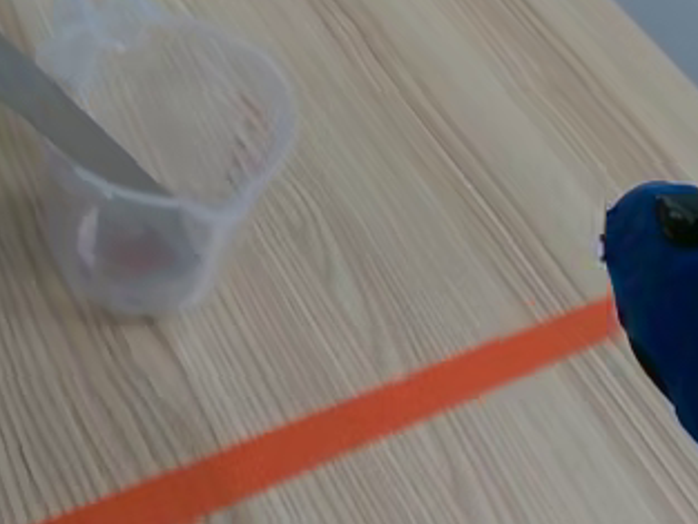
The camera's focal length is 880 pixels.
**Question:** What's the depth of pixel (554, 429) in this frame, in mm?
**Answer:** 377 mm

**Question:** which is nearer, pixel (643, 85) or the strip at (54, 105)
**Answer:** The strip at (54, 105)

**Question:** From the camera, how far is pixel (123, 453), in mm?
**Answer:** 313 mm

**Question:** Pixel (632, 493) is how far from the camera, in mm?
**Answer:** 371 mm

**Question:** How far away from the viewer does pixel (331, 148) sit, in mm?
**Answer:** 431 mm

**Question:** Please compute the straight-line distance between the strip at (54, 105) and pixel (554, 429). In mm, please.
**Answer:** 240 mm

